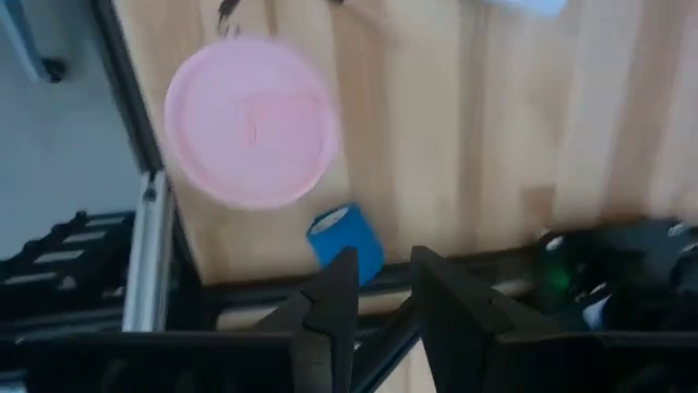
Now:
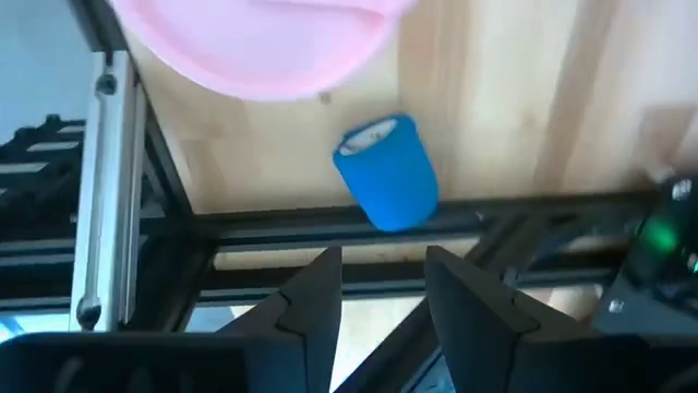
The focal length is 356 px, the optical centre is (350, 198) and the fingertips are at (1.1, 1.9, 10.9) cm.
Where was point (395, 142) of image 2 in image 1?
[347, 223]
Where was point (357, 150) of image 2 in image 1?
[322, 229]
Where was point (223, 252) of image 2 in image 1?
[225, 313]
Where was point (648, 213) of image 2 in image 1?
[536, 263]
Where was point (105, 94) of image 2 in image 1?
[148, 201]
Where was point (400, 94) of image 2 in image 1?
[351, 190]
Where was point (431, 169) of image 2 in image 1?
[375, 240]
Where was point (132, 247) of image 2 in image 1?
[163, 308]
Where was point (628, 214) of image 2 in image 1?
[525, 264]
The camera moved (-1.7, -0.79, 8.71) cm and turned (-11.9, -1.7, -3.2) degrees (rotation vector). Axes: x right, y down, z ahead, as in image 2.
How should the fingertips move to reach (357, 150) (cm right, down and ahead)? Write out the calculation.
In image 1: (322, 229)
Lens distortion: small
Without the rotation = (322, 229) rotated by (11.9, 1.7, 3.2) degrees = (333, 153)
Parallax in x = 333 - 357 = -24 px
Pixels from centre = 333 - 350 = -17 px
Depth = (focal length × move right - pixels from centre × move ahead) / parallax = (356 × (-1.7) - (-17) × 8.71) / (-24) = (-605.2 - (-148.07)) / (-24) = -457.13 / (-24) = 19.0 cm
Right of the camera = (x - centre x) × depth / focal length = (357 - 350) × 19.0 / 356 = 0.4 cm
Down from the camera = (y - centre y) × depth / focal length = (150 - 198) × 19.0 / 356 = -2.6 cm
Offset = (right, down, depth) - fingertips = (0.4, -2.6, 19.0) - (1.1, 1.9, 10.9) = (-0.7, -4.5, 8.1) cm
Between the fingers? no
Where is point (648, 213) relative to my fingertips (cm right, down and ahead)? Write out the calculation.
In image 1: (536, 263)
Lens distortion: small
Without the rotation = (536, 263) rotated by (11.9, 1.7, 3.2) degrees = (544, 199)
Parallax in x = 544 - 648 = -104 px
Pixels from centre = 544 - 350 = 194 px
Depth = (focal length × move right - pixels from centre × move ahead) / parallax = (356 × (-1.7) - 194 × 8.71) / (-104) = (-605.2 - 1689.74) / (-104) = -2294.94 / (-104) = 22.1 cm
Right of the camera ≈ 18.7 cm
Down from the camera ≈ 0.9 cm
Offset = (right, down, depth) - fingertips = (18.7, 0.9, 22.1) - (1.1, 1.9, 10.9) = (17.6, -1.0, 11.2) cm
Between the fingers? no
